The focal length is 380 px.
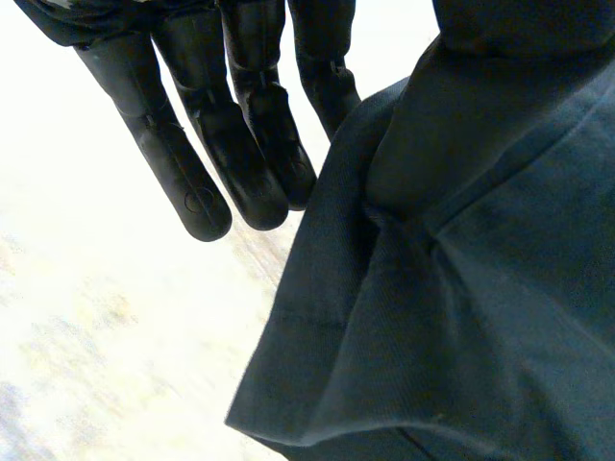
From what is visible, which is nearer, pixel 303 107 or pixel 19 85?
pixel 19 85

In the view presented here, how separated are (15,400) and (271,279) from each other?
17.37 inches

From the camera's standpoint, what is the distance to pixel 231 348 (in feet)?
2.251

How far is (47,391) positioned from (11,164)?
1.234 feet

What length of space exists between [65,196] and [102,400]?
347 mm

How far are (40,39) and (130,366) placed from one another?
603 mm

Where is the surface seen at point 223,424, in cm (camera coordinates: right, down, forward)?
(-15.0, 33.6, 66.1)

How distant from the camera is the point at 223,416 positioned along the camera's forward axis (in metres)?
0.663

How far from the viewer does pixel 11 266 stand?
601mm

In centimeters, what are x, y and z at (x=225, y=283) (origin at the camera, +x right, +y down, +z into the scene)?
(-15.5, 9.3, 70.3)

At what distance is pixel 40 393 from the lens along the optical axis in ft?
1.914

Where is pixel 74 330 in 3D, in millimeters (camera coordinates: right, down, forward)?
(-383, 159, 612)

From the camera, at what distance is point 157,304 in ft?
2.163

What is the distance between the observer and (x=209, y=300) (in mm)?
689

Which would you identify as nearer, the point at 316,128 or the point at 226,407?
the point at 226,407

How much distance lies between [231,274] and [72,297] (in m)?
0.263

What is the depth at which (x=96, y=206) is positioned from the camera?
2.152 feet

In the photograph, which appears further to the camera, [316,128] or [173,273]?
[316,128]

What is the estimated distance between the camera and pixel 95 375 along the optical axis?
24.05 inches

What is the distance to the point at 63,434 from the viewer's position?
58.4cm

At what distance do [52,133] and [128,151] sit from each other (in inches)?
4.91
